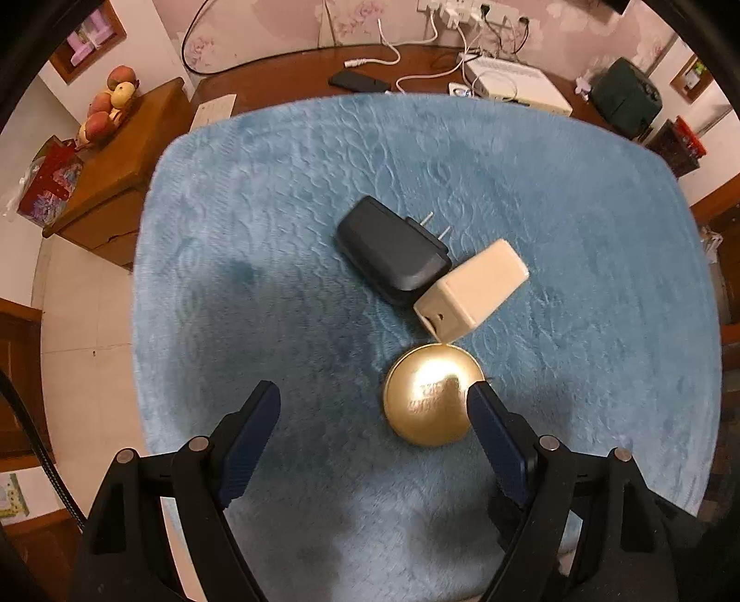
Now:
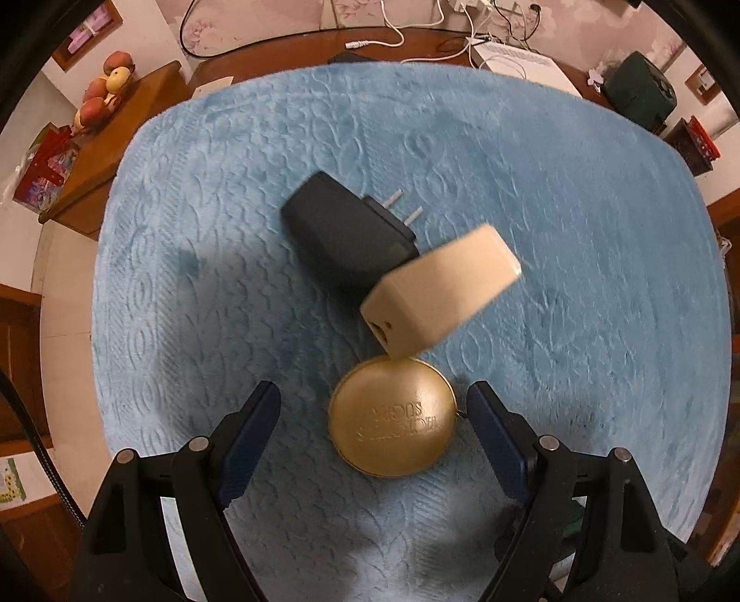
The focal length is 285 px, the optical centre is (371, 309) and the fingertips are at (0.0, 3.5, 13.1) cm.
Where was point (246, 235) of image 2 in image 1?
[299, 248]
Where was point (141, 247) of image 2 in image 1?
[189, 258]
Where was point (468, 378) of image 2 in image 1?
[490, 360]
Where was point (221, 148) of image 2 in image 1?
[265, 169]
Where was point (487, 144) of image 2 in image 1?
[494, 169]
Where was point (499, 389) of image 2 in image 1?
[514, 370]
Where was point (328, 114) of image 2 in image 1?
[360, 142]
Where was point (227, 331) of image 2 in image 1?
[286, 331]
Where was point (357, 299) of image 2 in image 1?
[404, 300]
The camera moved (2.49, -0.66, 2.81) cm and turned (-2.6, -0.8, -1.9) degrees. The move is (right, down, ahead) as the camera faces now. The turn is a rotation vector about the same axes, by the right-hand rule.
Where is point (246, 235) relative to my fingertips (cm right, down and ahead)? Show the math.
In image 1: (299, 248)
Lens distortion: too large to triangulate
Estimated depth: about 13.0 cm
Right of the camera: about -6.3 cm
Down from the camera: about -3.7 cm
From the fingertips = (right, down, depth) - fingertips = (-6.3, -3.7, 13.0) - (0.0, 3.5, 13.1) = (-6.3, -7.2, -0.1) cm
Would closing now pinch that exact spot? no
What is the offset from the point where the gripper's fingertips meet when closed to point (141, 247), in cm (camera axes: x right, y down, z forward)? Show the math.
In image 1: (189, 258)
Lens distortion: too large to triangulate
Estimated depth: about 12.8 cm
Right of the camera: about -14.0 cm
Down from the camera: about -3.8 cm
From the fingertips = (right, down, depth) - fingertips = (-14.0, -3.8, 12.8) - (0.0, 3.5, 13.1) = (-14.0, -7.3, -0.3) cm
Would closing now pinch that exact spot? no
